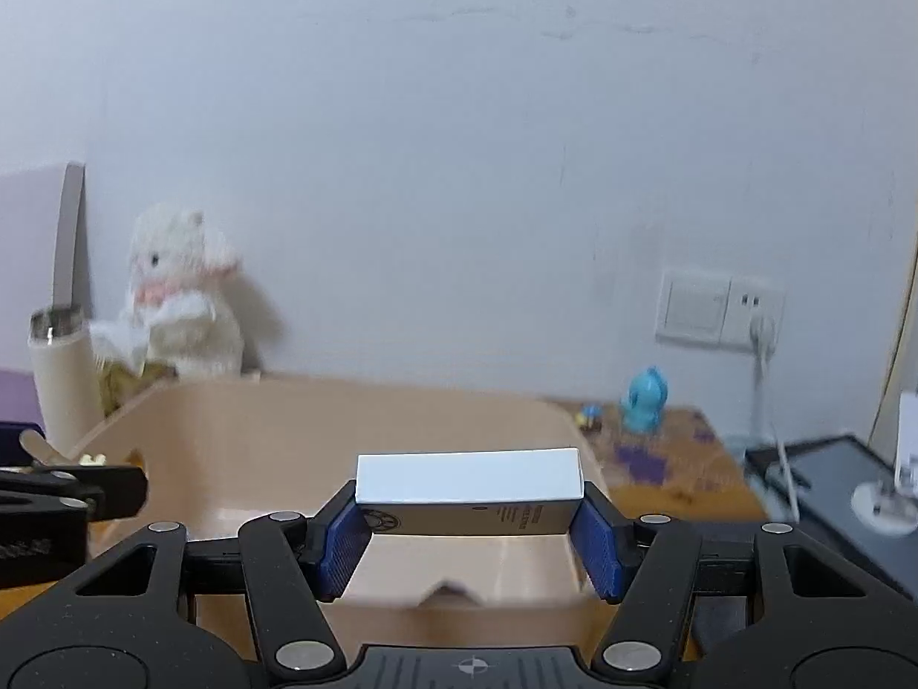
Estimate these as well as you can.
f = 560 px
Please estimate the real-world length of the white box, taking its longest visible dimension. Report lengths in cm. 5.3 centimeters
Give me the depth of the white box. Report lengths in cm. 12.8 centimeters
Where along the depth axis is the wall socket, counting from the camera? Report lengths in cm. 64.5 centimeters
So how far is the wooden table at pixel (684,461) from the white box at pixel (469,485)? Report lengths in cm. 49.0 centimeters
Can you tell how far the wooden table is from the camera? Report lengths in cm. 55.6 centimeters
